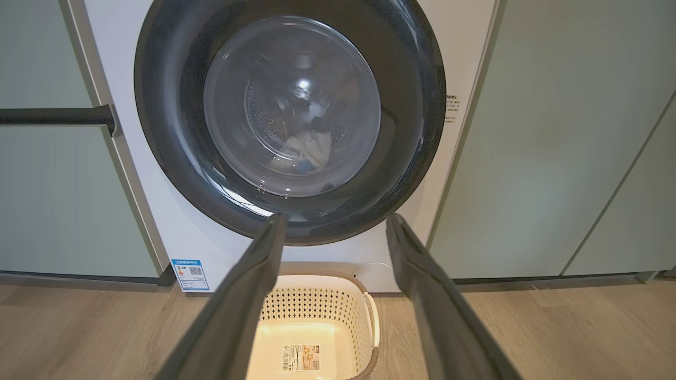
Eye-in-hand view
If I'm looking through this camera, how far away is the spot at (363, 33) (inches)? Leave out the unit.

14.1

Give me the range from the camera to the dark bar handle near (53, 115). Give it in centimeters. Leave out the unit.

42.2

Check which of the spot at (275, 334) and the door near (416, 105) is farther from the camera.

spot at (275, 334)

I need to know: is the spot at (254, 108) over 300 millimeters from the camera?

Yes.

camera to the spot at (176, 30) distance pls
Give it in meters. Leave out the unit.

0.349

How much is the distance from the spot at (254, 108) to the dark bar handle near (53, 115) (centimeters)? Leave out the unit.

34.8

